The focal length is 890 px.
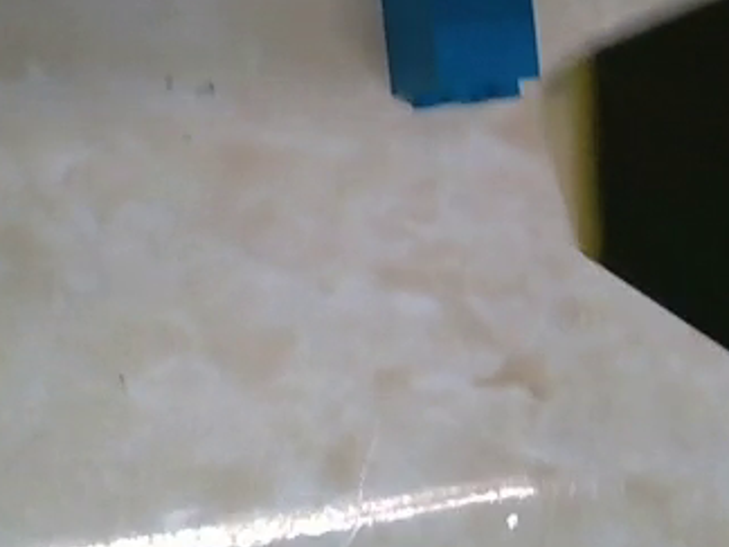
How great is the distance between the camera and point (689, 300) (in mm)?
135

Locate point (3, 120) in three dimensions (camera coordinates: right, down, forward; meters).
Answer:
(-0.092, -0.039, 0.221)

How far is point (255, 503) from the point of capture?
0.256 m

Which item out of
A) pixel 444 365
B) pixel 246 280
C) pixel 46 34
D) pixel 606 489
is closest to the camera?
pixel 46 34

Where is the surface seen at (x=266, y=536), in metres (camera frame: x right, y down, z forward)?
(-0.028, 0.074, 0.258)

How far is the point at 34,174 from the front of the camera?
8.87 inches

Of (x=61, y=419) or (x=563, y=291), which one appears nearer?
(x=61, y=419)

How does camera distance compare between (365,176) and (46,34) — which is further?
(365,176)

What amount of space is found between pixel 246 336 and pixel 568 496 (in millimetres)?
121

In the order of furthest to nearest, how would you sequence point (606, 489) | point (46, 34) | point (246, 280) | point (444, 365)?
1. point (606, 489)
2. point (444, 365)
3. point (246, 280)
4. point (46, 34)

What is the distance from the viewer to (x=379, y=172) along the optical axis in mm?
260

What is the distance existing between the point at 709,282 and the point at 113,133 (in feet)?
0.522

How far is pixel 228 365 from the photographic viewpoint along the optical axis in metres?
0.249

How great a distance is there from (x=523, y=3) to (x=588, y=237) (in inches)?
4.45

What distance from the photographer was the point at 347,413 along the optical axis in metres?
0.264

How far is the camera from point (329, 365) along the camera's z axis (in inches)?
10.24

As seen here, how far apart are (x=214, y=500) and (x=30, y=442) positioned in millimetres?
53

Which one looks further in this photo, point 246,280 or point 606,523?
point 606,523

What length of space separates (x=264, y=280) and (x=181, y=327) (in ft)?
0.087

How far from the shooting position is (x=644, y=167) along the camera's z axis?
0.439ft

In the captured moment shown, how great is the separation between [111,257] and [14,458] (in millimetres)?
57

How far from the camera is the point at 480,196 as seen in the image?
0.273 m

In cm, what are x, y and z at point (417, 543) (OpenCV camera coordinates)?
(1.6, 8.1, 27.6)
